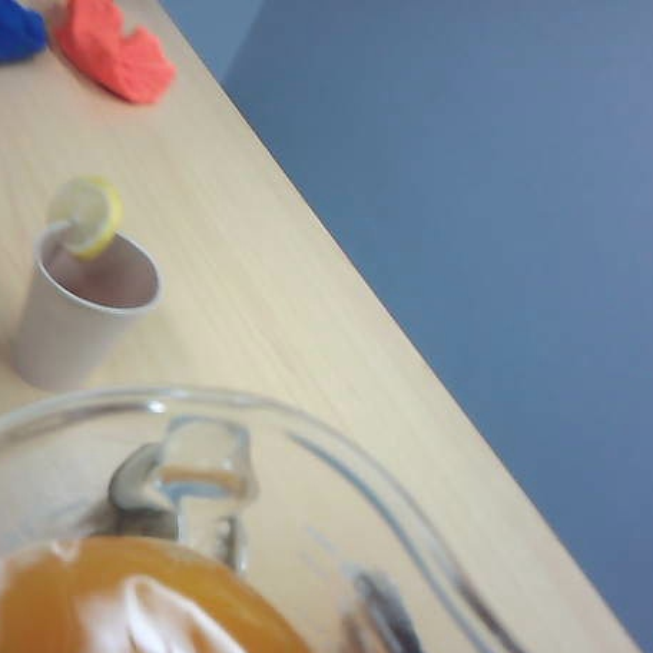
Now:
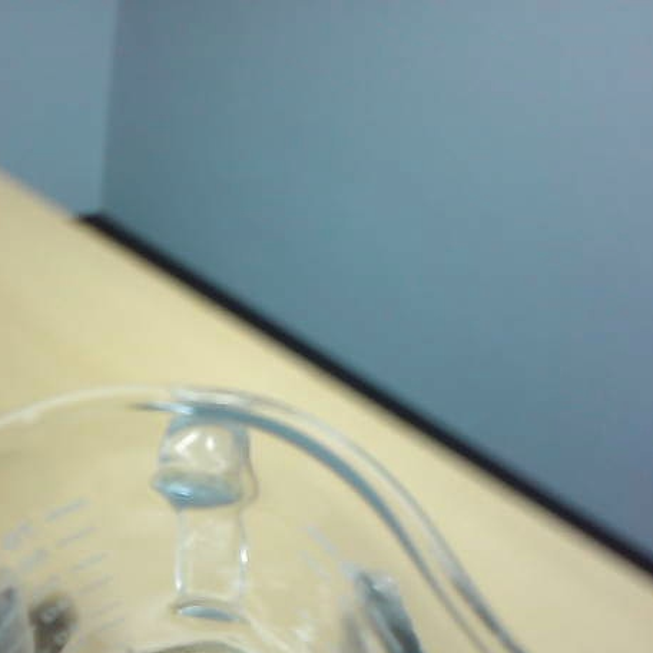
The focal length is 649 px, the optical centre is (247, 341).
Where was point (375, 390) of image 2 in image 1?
hidden
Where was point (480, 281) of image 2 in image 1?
[559, 319]
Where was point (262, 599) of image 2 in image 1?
[346, 553]
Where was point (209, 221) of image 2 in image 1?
[322, 150]
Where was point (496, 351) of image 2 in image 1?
[542, 389]
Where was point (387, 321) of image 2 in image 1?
[451, 318]
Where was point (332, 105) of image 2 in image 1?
[497, 90]
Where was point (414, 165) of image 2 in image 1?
[549, 184]
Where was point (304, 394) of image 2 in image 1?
[414, 383]
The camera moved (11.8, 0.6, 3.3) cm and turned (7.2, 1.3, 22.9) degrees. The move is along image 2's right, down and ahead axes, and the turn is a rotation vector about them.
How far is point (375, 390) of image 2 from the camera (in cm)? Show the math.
Same point in image 1: hidden, so can't triangulate
Depth: about 193.3 cm
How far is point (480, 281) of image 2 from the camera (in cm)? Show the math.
Same point in image 1: (559, 319)
Lens distortion: small
With the camera's turn undone = (559, 319) rotated by (-7.2, -1.3, -22.9) degrees = (522, 283)
Parallax in x = 522 - 480 = 42 px
Pixels from centre = 522 - 247 = 275 px
Depth = (focal length * move right - pixels from centre * move ahead) / parallax = (649 * 11.8 - 275 * 3.3) / 42 = (7658.2 - 907.5) / 42 = 6750.7 / 42 = 160.7 cm
